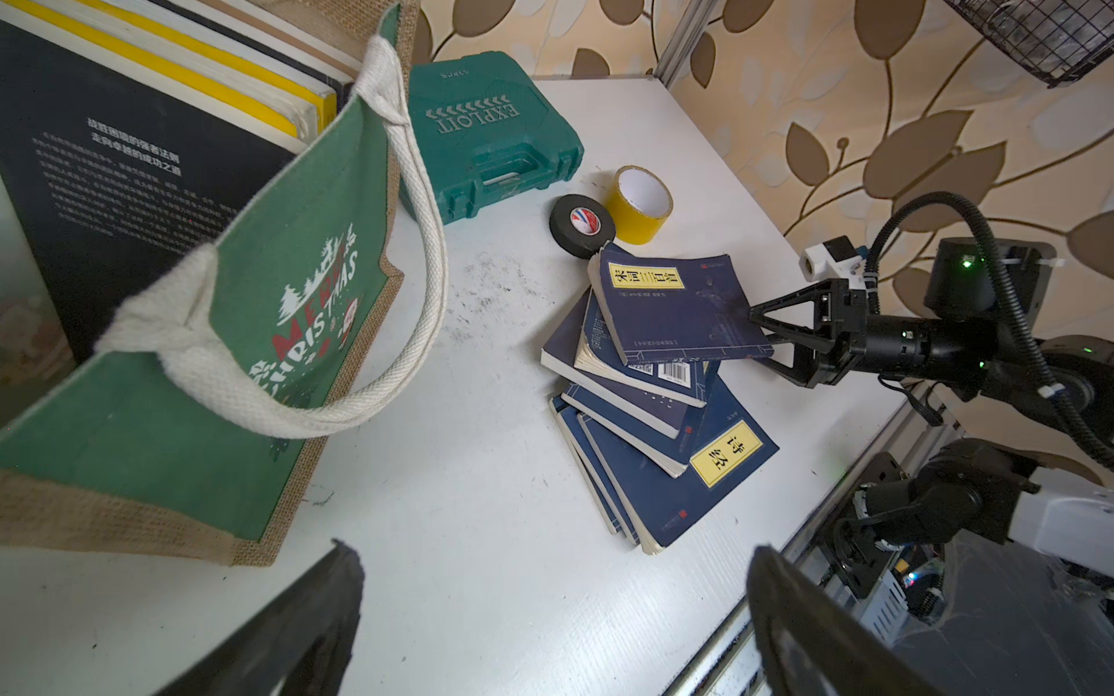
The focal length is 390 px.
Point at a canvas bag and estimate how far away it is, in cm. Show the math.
Pixel: (164, 455)
Opposite edges: (171, 271), (340, 430)
Size in the image = √((340 − 171)² + (430 − 271)²) = 232 px
True size ≈ 8.5 cm
Depth = focal length × true size / size in the image = 390 × 8.5 / 232 = 14.3 cm
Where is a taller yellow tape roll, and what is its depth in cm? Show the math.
Pixel: (640, 199)
Opposite edges: (616, 231), (655, 175)
Size in the image = √((655 − 616)² + (231 − 175)²) = 68 px
True size ≈ 9.6 cm
Depth = focal length × true size / size in the image = 390 × 9.6 / 68 = 55.1 cm
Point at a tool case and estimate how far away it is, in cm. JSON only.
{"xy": [501, 146], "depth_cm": 45.7}
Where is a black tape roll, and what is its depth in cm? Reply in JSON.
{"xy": [582, 225], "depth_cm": 49.4}
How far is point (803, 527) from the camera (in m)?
0.431
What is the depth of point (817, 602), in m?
0.075
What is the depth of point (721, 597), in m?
0.364
